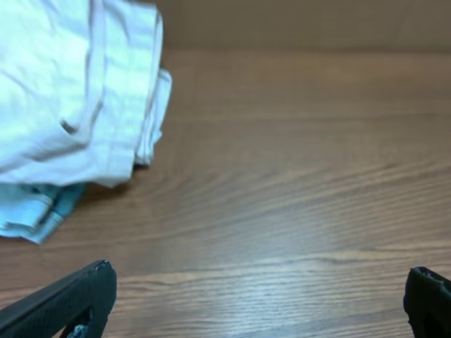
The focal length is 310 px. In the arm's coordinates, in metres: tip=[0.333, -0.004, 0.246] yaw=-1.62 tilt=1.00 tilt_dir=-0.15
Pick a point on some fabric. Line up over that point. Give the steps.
Fabric: at (64, 85)
Where the gripper would land: (221, 329)
Offset right in the image ~ -0.192 m
Offset up in the image ~ 0.229 m
Image right, in the arm's axes = (cos(yaw), sin(yaw)) = (cos(-1.62), sin(-1.62)) = (-0.049, -0.999)
Image up, in the arm's axes = (-sin(yaw), cos(yaw)) = (0.999, -0.049)
Move = offset right * image right + offset up * image up = -0.192 * (-0.049, -0.999) + 0.229 * (0.999, -0.049) = (0.238, 0.181) m
New position = tip + move = (0.333, -0.004) + (0.238, 0.181) = (0.571, 0.177) m
Length of the move = sqrt(0.238**2 + 0.181**2) = 0.299 m
Already lined up (within 0.02 m)? 0.299 >= 0.02, so no
